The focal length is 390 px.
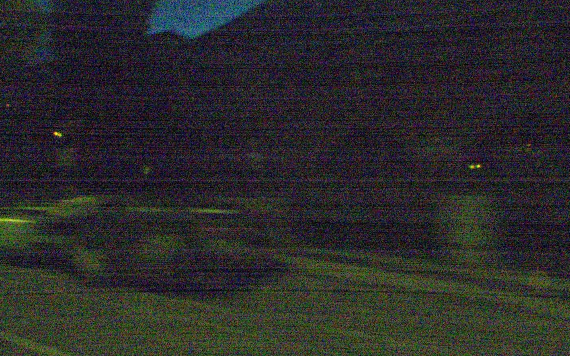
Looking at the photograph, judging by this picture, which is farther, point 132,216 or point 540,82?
point 540,82

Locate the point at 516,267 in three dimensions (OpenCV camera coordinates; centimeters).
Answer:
(403, 150, 730)

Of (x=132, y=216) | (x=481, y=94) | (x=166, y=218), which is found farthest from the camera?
(x=481, y=94)

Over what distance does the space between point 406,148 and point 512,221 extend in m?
3.63

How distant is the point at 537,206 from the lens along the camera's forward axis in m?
11.8

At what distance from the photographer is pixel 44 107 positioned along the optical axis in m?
9.29

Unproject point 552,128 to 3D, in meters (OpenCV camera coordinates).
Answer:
(7.34, -1.30, 11.65)

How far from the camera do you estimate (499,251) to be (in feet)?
28.1

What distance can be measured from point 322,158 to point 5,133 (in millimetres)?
9808

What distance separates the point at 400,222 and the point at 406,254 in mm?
4786

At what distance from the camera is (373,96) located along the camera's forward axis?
534 inches

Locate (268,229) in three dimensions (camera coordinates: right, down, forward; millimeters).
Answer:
(-261, 754, 6022)

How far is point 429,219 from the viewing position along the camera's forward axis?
1262 cm

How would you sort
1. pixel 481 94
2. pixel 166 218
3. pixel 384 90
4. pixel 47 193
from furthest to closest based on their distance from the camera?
pixel 384 90, pixel 481 94, pixel 47 193, pixel 166 218

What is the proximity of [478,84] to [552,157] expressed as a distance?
109 inches

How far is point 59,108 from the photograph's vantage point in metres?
9.70

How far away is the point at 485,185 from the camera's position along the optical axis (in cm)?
1232

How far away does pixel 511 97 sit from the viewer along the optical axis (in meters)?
11.9

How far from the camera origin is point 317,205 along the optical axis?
47.4ft

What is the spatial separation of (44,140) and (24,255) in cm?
341

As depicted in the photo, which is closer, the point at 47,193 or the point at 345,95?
the point at 47,193

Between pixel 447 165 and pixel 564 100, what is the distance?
3.27 meters
